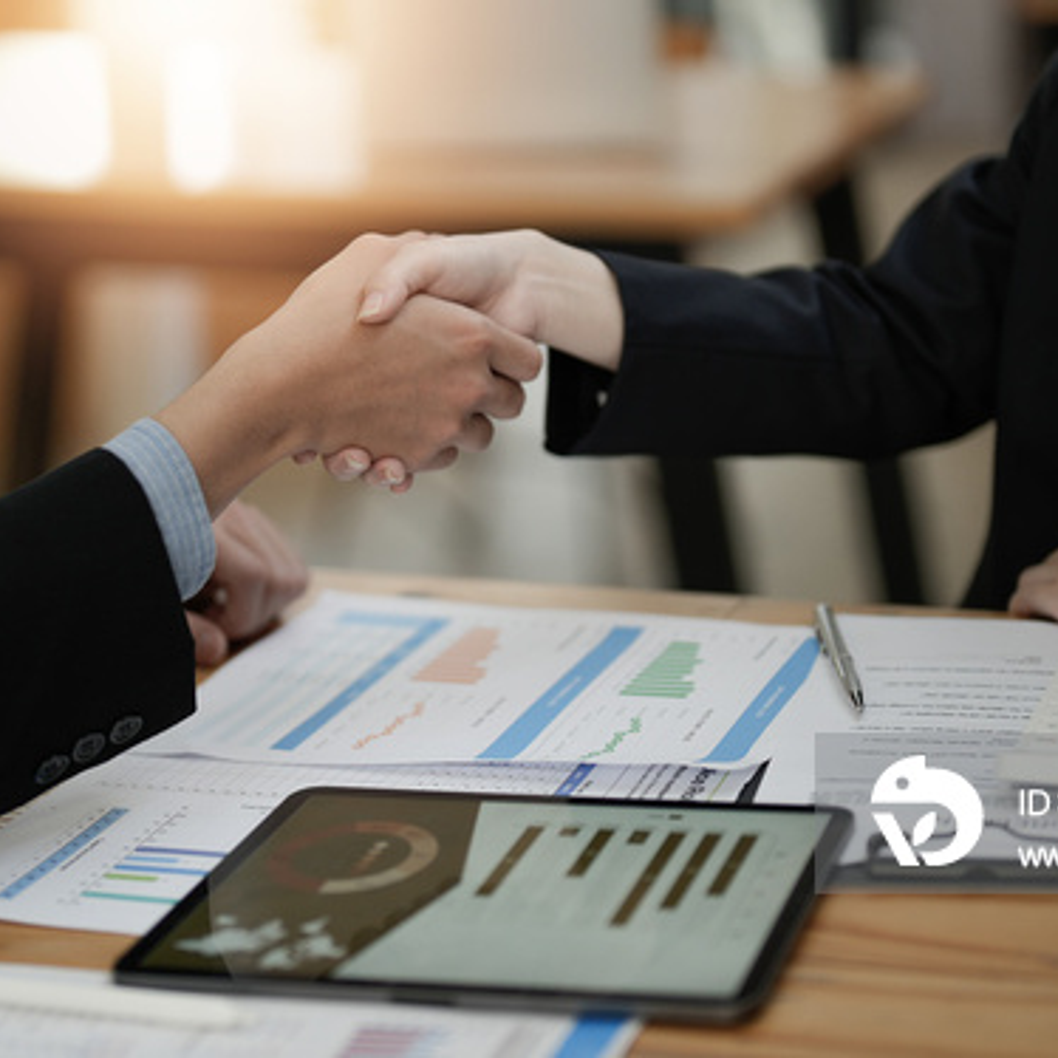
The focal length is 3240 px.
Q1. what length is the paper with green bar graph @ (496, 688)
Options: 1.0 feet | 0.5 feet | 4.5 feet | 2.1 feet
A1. 1.0 feet

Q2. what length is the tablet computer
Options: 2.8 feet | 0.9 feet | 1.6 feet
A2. 0.9 feet

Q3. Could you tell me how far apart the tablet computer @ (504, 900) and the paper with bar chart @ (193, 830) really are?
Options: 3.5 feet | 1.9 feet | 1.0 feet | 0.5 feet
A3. 0.5 feet

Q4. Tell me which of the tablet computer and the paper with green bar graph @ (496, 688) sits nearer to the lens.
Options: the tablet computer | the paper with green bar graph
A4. the tablet computer

